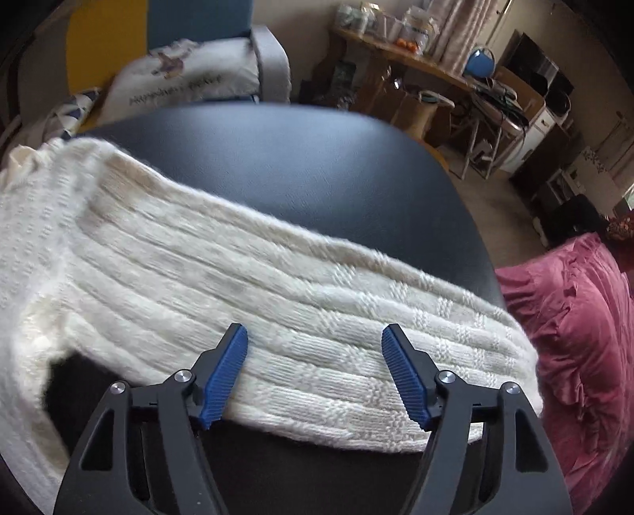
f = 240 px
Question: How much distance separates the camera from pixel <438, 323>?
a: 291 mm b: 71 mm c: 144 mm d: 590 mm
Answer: c

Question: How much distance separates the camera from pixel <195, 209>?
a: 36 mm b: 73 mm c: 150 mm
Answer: c

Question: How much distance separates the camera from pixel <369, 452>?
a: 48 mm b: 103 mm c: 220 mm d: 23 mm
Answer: b

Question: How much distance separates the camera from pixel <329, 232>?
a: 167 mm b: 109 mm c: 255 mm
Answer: a

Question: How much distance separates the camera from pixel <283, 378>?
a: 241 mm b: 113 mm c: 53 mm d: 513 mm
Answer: b

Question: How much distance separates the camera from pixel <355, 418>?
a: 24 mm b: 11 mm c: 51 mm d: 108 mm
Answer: d

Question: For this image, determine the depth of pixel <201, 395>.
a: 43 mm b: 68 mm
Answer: b

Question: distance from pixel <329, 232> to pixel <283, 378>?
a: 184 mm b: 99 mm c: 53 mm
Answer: b

